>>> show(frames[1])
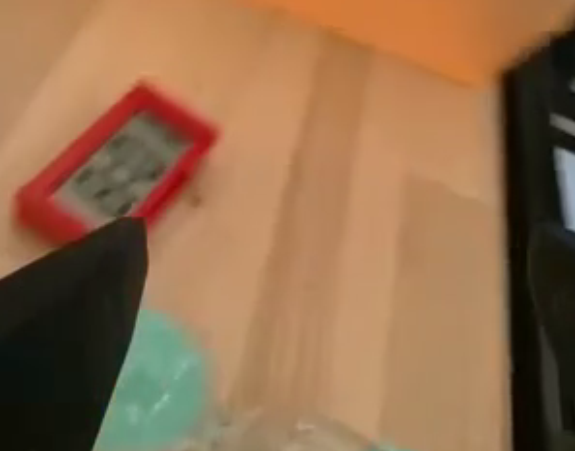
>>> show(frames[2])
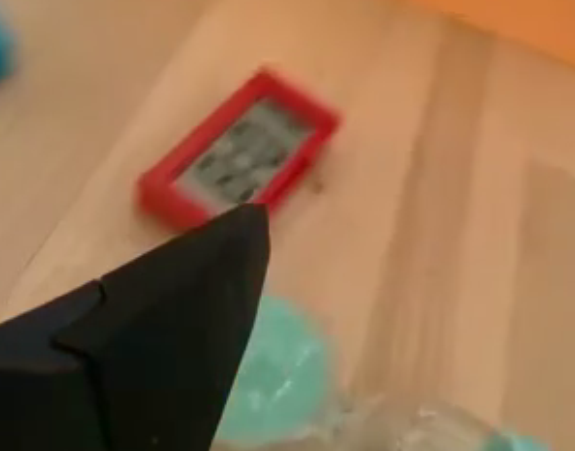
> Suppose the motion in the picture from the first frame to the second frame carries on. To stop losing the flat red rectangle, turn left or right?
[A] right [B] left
[A]
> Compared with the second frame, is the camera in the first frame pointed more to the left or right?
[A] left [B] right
[B]
